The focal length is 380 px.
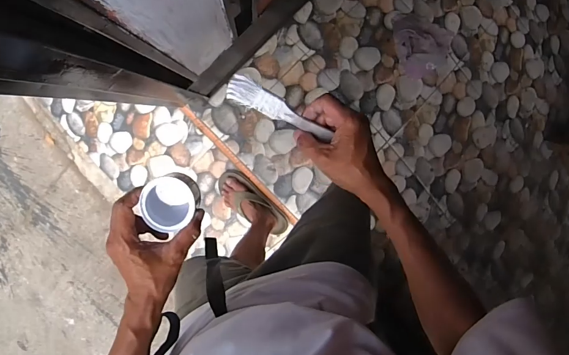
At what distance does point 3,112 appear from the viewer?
4.081 ft

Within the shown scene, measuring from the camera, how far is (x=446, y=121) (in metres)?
1.24

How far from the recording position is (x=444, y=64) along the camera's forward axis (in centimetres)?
121.2

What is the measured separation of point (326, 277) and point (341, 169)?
0.19m

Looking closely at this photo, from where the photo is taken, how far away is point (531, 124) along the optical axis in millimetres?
1268

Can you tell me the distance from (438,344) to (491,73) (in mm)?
1176

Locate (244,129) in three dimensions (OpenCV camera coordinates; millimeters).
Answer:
(-129, -156, 1216)

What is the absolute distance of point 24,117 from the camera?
1263mm

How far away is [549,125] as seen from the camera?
127.9 cm

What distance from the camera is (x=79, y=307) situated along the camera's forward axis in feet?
4.56

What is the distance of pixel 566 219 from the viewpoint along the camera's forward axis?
1371 mm

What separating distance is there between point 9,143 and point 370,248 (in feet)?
4.81

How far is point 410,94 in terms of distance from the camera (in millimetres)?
1228

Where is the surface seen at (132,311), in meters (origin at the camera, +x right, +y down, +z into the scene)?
(-0.159, 0.148, 0.365)

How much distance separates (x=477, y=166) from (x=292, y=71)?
764 millimetres

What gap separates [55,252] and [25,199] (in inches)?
10.33

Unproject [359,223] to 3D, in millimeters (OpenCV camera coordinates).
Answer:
(121, 73, 588)
